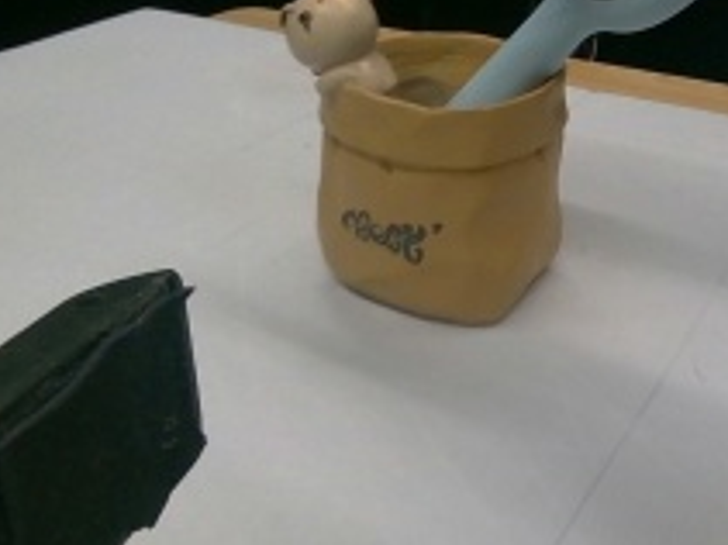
The distance separating the spot at x=484, y=308 and the handle near x=529, y=32 is roughly 87 mm.
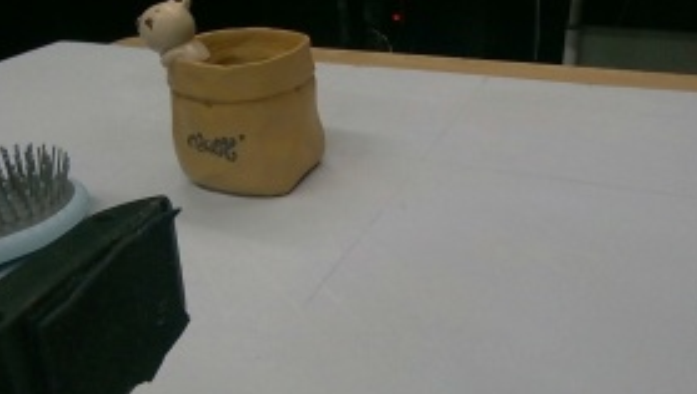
The distance separating the spot at x=585, y=337 and the spot at x=695, y=330 is roughly 41 mm.
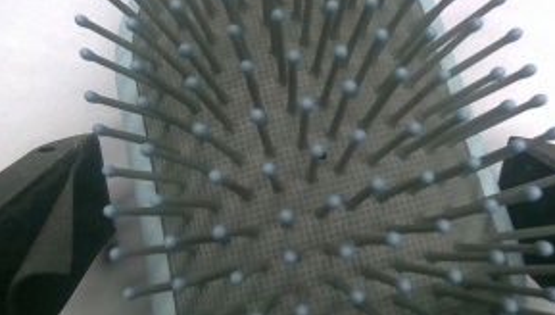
The distance separating the spot at x=402, y=168 and the pale blue hairbrush near x=306, y=200 is roughly 18 mm.
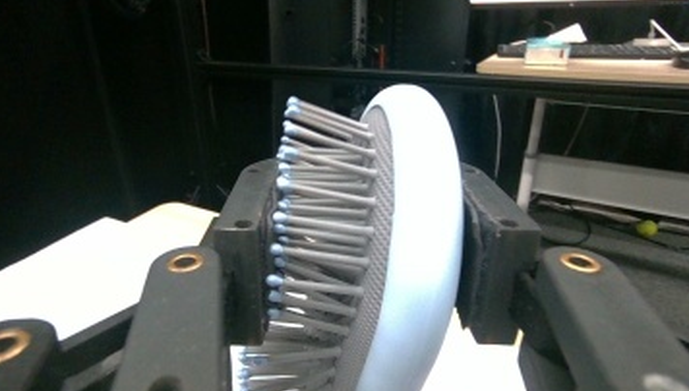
The distance separating the spot at x=136, y=70 and the pale blue hairbrush near x=380, y=250 is roughly 1419 mm.
